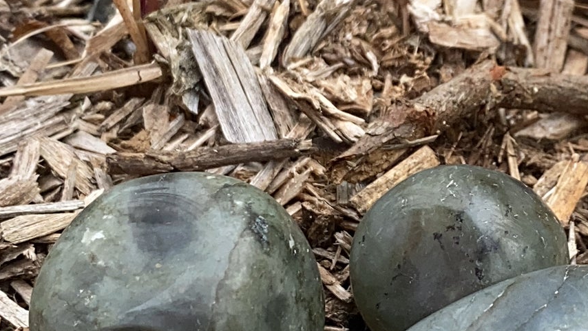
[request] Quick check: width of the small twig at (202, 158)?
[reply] About 0.1 inches.
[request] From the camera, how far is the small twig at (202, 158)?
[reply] Somewhere near 8.8 inches.
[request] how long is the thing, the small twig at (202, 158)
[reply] Roughly 1.0 inches.
